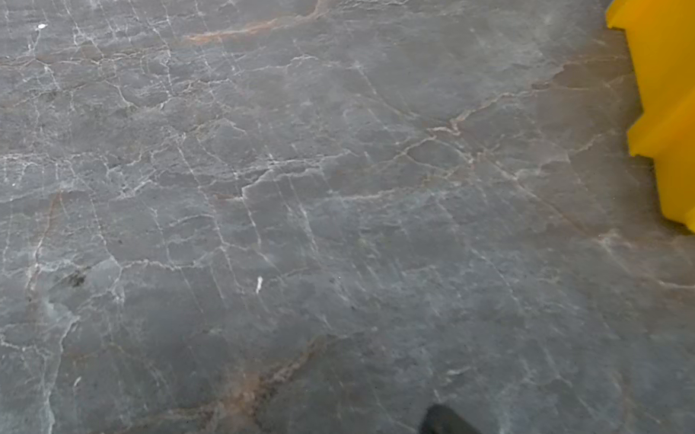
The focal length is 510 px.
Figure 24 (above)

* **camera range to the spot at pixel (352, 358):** 19.0 cm
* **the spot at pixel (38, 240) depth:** 17.3 cm
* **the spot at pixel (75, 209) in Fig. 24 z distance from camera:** 18.4 cm
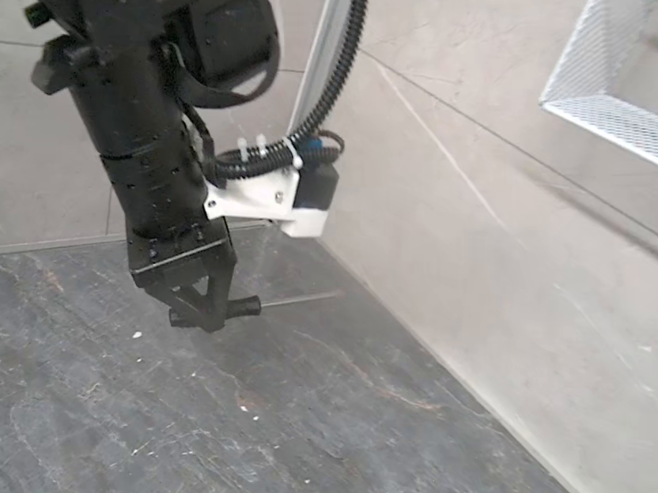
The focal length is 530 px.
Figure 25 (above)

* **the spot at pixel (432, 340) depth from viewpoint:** 67.9 cm
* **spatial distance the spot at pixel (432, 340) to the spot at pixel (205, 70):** 46.5 cm
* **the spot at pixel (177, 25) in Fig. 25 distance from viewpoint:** 30.0 cm
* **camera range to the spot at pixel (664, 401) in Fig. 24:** 21.7 cm
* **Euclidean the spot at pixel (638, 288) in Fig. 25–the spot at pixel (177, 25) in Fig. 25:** 45.6 cm
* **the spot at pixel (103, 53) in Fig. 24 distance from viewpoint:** 22.9 cm
